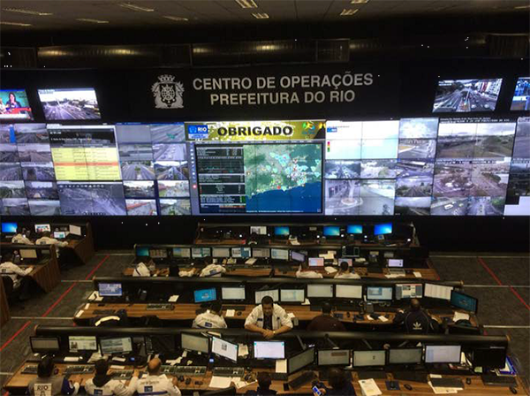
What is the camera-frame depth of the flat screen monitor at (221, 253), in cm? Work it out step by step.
Edge pixels: (212, 252), (229, 252)
True size across the line of sight: about 33.7 cm
Size in the image = 229 - 212 = 17 px
Focal length: about 420 px
Distance = focal length * true size / size in the image = 420 * 33.7 / 17 = 832.6 cm
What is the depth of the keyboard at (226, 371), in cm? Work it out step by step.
Edge pixels: (212, 371), (244, 372)
True size across the line of sight: about 37.9 cm
Size in the image = sqrt((244 - 212)^2 + (372 - 371)^2) = 32 px
Distance = focal length * true size / size in the image = 420 * 37.9 / 32 = 497.4 cm
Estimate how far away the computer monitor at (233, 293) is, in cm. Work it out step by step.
Edge pixels: (221, 293), (245, 293)
True size across the line of sight: about 37.4 cm
Size in the image = 245 - 221 = 24 px
Distance = focal length * true size / size in the image = 420 * 37.4 / 24 = 654.5 cm
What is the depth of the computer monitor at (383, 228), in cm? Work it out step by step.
Edge pixels: (373, 230), (392, 228)
True size across the line of sight: about 38.6 cm
Size in the image = sqrt((392 - 373)^2 + (230 - 228)^2) = 19 px
Distance = focal length * true size / size in the image = 420 * 38.6 / 19 = 853.3 cm
